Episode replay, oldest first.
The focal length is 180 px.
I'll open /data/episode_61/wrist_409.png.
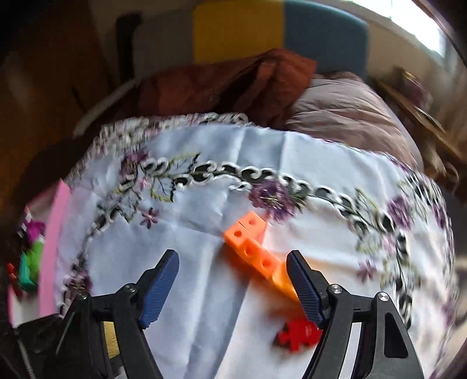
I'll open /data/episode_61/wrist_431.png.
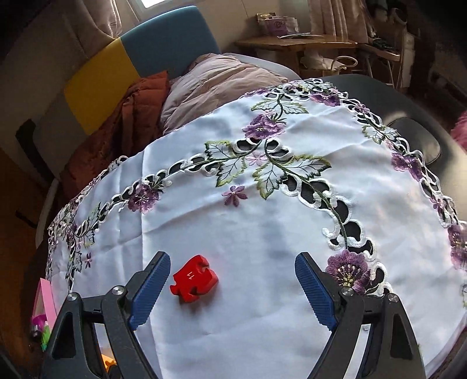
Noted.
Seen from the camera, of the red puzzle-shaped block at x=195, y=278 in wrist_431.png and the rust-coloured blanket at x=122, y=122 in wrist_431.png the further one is the rust-coloured blanket.
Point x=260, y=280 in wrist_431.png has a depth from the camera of 14.9 cm.
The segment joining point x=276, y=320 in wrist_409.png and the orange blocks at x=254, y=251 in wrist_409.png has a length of 7.2 cm.
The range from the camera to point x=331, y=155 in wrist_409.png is 24.4 cm.
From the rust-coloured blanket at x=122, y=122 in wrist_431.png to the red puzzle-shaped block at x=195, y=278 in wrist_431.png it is 51.7 cm.
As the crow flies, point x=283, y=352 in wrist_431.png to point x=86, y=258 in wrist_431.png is 31.3 cm.
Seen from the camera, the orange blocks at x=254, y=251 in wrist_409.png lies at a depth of 15.8 cm.
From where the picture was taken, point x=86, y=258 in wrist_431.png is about 21.8 cm away.
